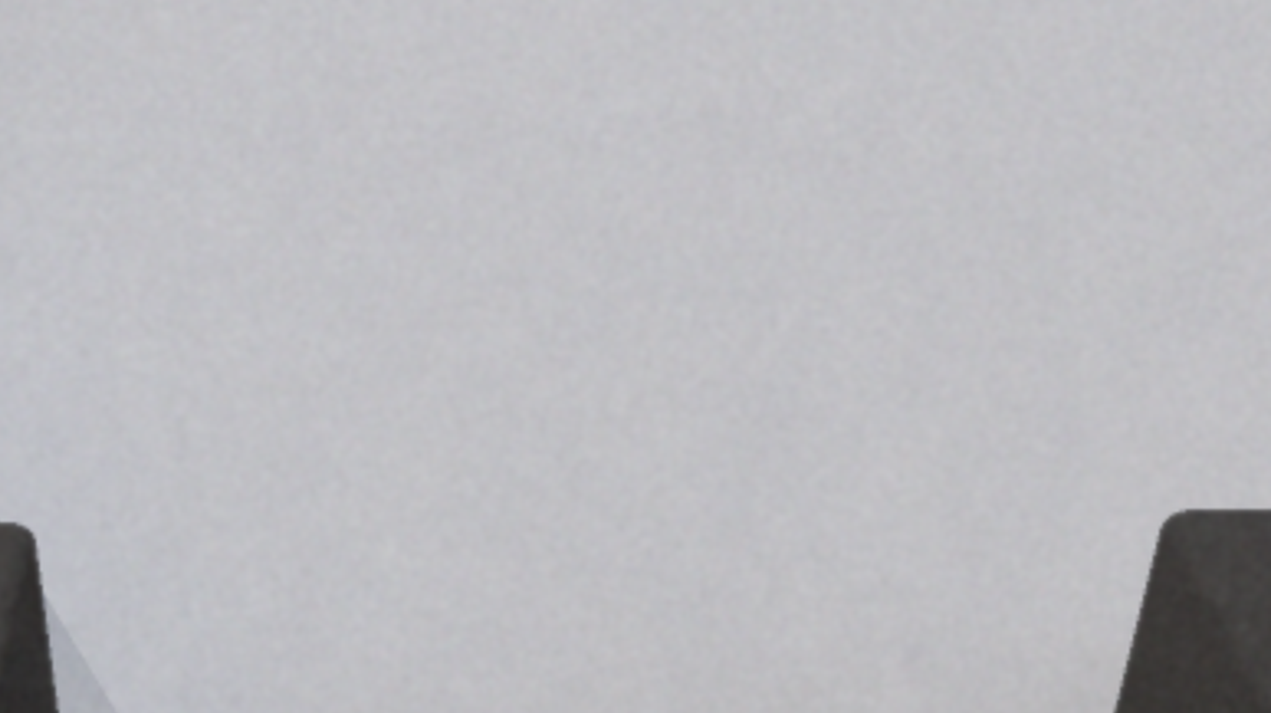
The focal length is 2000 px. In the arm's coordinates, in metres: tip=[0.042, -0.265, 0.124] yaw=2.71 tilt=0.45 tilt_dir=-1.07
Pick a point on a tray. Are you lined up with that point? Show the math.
Tray: pixel (510, 274)
Spot straight below the gripper: (758, 405)
Offset right in the picture ≈ -0.019 m
Offset up in the picture ≈ 0.008 m
Picture right, in the arm's axes = (cos(yaw), sin(yaw)) = (cos(2.71), sin(2.71)) = (-0.908, 0.418)
Picture up, in the arm's axes = (-sin(yaw), cos(yaw)) = (-0.418, -0.908)
Move = offset right × picture right + offset up × picture up = -0.019 × (-0.908, 0.418) + 0.008 × (-0.418, -0.908) = (0.014, -0.015) m
Goal = tip + move = (0.042, -0.265) + (0.014, -0.015) = (0.056, -0.280) m
Length of the move = √(0.014² + (-0.015)²) = 0.021 m
Lined up (within 0.02 m)? 0.021 ≥ 0.02, so no
